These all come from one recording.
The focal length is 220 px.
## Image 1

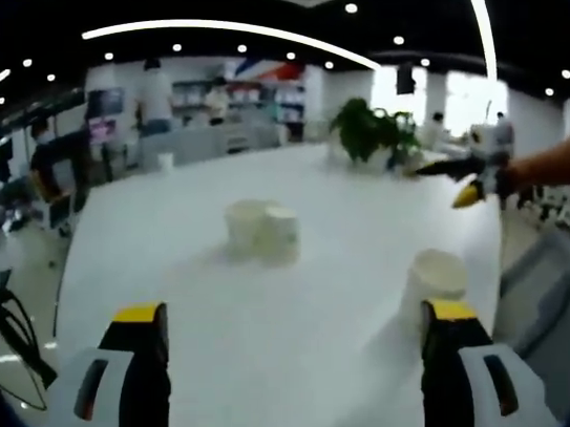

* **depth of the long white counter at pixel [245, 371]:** 191 millimetres.
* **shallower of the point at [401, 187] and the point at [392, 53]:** The point at [401, 187].
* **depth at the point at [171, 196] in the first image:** 620 millimetres.
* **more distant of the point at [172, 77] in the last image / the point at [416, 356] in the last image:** The point at [172, 77] in the last image.
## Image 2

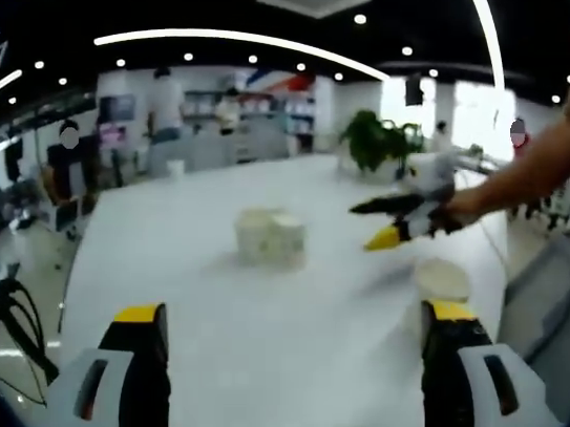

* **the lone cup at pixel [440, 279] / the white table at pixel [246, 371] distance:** 233 millimetres.
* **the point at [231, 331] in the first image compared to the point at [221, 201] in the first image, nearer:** The point at [231, 331] in the first image.
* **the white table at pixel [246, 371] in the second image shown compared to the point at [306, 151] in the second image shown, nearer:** The white table at pixel [246, 371] in the second image shown.
